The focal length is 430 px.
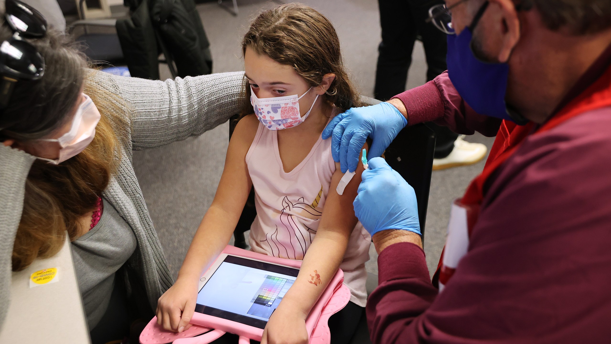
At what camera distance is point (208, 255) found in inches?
46.8

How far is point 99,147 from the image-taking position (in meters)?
1.09

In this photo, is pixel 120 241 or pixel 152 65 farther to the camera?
pixel 152 65

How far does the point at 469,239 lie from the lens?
616mm

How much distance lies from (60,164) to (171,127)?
35cm

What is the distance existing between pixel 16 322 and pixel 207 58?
216 cm

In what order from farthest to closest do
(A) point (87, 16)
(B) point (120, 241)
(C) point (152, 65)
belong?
(A) point (87, 16), (C) point (152, 65), (B) point (120, 241)

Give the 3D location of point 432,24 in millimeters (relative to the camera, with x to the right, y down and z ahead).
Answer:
(632, -729, 2129)

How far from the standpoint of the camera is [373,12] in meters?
4.75

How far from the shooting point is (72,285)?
851 millimetres

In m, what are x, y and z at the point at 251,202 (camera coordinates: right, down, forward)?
(-0.18, 0.10, 1.40)

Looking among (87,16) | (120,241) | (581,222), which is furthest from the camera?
(87,16)

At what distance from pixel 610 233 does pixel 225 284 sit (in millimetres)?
871

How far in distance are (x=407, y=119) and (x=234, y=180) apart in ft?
1.74

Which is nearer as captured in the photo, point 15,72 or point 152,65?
point 15,72

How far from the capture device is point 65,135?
91 centimetres

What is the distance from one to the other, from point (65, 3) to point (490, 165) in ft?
16.1

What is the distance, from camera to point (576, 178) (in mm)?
477

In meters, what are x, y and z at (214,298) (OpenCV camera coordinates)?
(-0.23, 0.32, 1.08)

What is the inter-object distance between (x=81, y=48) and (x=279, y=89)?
0.60m

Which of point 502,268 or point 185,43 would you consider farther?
point 185,43

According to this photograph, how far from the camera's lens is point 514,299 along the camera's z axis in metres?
0.51

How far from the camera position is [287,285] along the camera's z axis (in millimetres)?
1080
